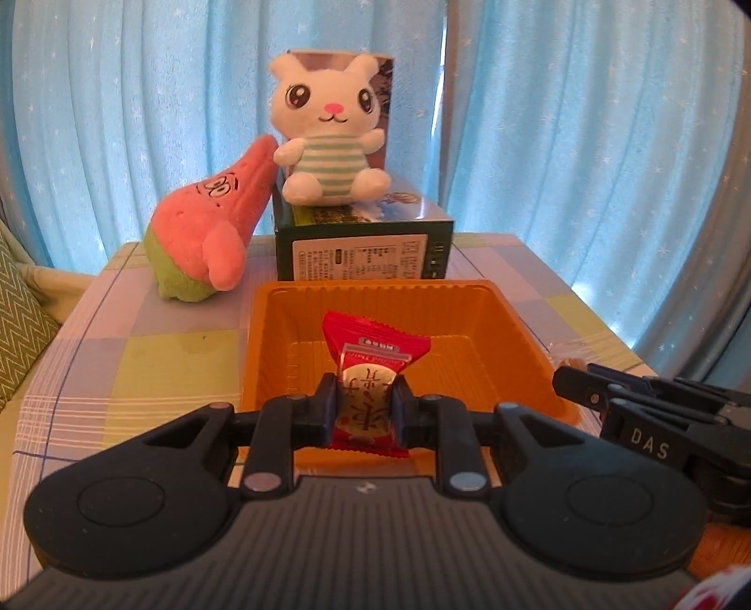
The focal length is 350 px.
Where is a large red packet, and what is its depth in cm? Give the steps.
Location: (371, 352)
Edge pixels: (352, 450), (378, 323)
Span in pixels = √((378 − 352)² + (450 − 323)²) = 130 px
True span ≈ 5.7 cm
Distance from the camera = focal length × true span ÷ span in pixels = 350 × 5.7 ÷ 130 = 15.3 cm
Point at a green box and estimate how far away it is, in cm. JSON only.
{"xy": [397, 236], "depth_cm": 37.8}
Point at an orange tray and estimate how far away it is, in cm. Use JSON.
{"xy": [483, 359], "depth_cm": 37.8}
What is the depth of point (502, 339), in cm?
35.2
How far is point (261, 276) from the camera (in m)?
0.49
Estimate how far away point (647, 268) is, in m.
0.71
